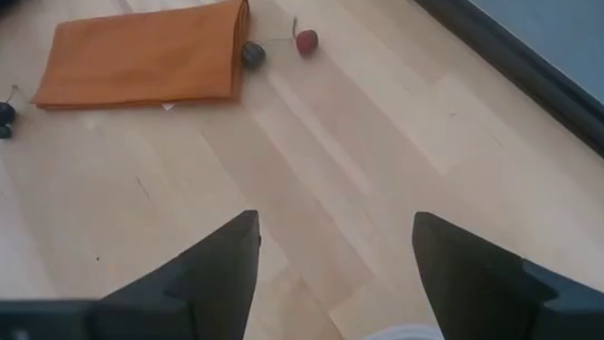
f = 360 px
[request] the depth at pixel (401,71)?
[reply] 32.6 cm
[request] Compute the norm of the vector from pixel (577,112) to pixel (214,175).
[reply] 29.9 cm
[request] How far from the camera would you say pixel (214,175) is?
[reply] 32.6 cm
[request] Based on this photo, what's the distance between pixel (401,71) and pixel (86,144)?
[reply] 31.8 cm
